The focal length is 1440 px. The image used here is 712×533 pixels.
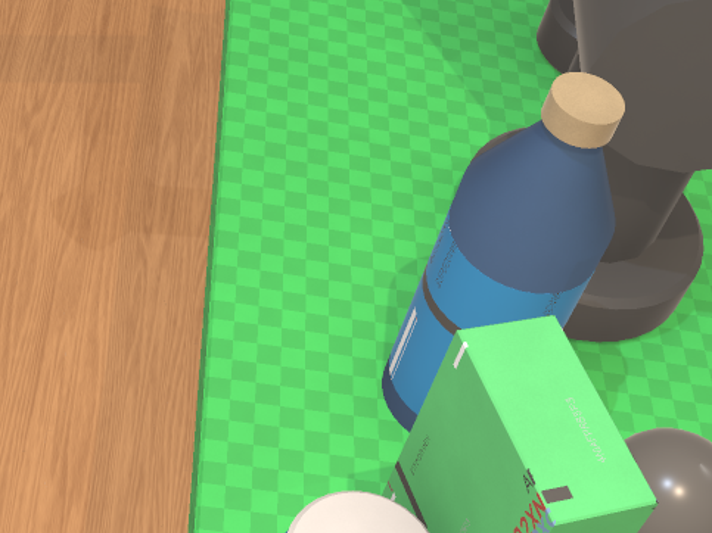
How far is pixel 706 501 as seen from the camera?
0.63 meters

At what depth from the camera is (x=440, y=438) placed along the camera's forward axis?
1.723 feet

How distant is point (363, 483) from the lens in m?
0.67

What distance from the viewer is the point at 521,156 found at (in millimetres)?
586

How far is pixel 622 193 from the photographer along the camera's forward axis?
71.3cm

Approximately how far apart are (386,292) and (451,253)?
0.14m

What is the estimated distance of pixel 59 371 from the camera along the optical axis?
1.57 m

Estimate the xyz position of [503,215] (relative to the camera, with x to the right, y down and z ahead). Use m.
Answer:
(0.060, -0.021, 0.590)

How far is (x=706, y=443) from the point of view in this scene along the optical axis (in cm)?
64.8

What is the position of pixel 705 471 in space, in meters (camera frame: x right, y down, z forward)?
(0.151, 0.089, 0.633)

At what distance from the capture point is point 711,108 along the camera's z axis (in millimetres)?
649
